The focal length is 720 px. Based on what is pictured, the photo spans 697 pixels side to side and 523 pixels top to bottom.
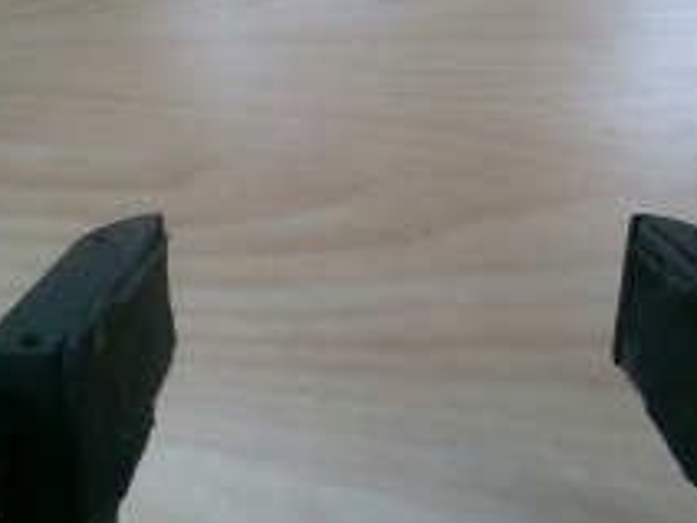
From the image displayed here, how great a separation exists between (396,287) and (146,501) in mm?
72

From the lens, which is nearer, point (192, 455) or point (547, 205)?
point (192, 455)

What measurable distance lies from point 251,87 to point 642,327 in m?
0.17

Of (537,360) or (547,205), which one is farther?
(547,205)

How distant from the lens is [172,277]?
0.19m

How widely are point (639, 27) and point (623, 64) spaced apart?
0.02 metres

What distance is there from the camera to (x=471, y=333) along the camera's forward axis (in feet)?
0.53

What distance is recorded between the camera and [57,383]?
0.07 meters

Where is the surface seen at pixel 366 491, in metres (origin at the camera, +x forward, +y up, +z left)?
(0.142, -0.045, -0.004)

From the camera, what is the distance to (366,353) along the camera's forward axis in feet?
0.53

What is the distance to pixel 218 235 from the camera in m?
0.20

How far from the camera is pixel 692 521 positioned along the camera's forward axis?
0.420ft

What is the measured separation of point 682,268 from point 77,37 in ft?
0.87

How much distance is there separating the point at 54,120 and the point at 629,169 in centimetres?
18.8

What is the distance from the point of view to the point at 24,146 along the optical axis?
239mm

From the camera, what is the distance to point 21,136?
0.799 feet

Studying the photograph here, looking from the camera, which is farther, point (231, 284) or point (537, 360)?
point (231, 284)

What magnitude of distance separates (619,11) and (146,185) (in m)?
0.16

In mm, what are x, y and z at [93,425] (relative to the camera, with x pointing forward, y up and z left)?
(72, -17, 26)

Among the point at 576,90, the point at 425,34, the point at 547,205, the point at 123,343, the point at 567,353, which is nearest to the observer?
the point at 123,343

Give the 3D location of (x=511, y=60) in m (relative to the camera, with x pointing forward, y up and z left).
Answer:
(0.219, 0.062, -0.050)

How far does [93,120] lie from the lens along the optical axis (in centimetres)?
24.2

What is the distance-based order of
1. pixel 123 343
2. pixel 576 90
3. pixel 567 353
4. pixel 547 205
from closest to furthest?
pixel 123 343, pixel 567 353, pixel 547 205, pixel 576 90
